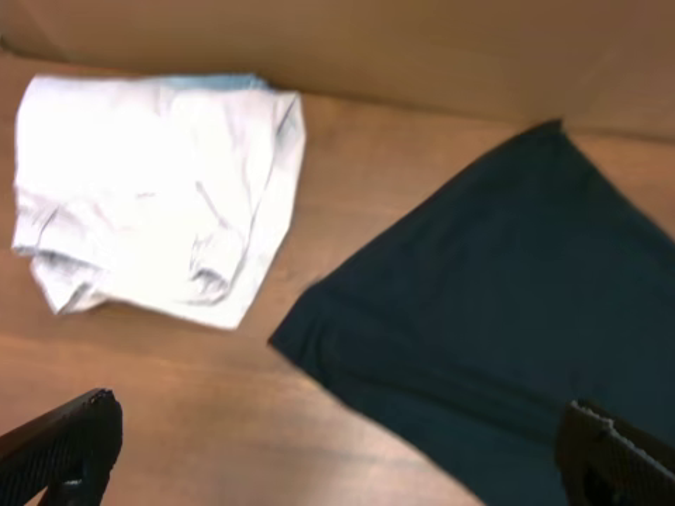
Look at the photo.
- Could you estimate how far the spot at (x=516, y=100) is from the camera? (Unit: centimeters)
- roughly 58.6 centimeters
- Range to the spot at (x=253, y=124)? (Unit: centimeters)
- roughly 50.2 centimeters
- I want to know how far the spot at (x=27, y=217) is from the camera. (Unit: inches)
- roughly 17.0 inches
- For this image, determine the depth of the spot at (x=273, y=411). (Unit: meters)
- roughly 0.499 meters
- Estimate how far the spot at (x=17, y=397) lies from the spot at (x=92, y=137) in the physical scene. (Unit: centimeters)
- roughly 29.3 centimeters
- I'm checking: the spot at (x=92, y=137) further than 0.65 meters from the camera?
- no
